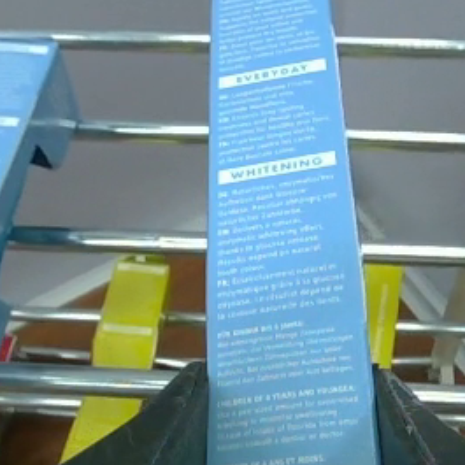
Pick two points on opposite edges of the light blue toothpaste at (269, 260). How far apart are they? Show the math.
Actual size ≈ 3.2 cm
Edges: (207, 265), (360, 253)
Size in the image = sqrt((360 - 207)^2 + (265 - 253)^2) = 153 px
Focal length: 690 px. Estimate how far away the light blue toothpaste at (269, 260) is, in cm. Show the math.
Distance from the camera = focal length * actual size / size in the image = 690 * 3.2 / 153 = 14.4 cm
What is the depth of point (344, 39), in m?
0.319
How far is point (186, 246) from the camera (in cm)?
25.4
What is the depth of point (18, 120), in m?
0.238
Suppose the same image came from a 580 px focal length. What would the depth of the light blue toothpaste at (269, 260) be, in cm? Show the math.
Distance from the camera = focal length * actual size / size in the image = 580 * 3.2 / 153 = 12.1 cm
